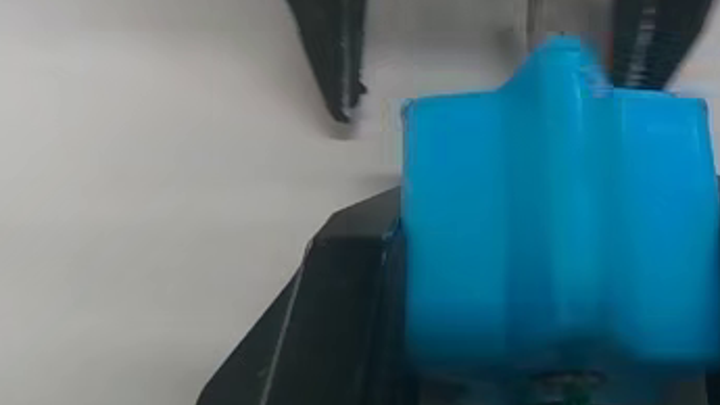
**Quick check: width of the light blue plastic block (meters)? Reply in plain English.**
Probably around 0.030 metres.

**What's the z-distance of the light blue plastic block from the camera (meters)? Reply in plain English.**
Maybe 0.073 metres.

